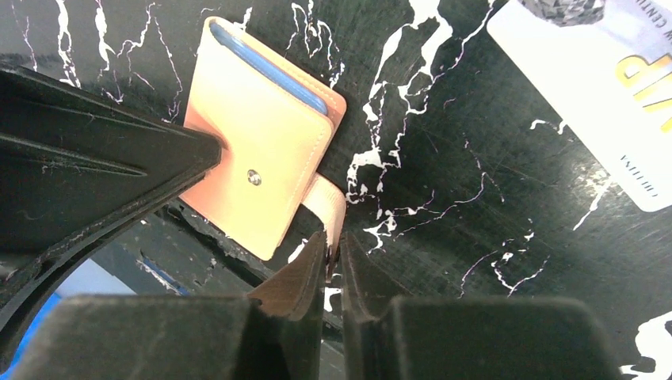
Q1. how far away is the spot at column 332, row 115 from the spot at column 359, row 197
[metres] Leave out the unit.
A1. 0.043

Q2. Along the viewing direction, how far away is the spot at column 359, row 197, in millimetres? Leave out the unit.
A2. 167

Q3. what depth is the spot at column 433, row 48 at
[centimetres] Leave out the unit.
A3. 12.4

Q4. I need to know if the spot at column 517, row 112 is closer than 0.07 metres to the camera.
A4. No.

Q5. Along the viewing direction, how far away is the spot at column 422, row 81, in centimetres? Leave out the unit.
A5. 13.0

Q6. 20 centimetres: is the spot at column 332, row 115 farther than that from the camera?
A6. No.

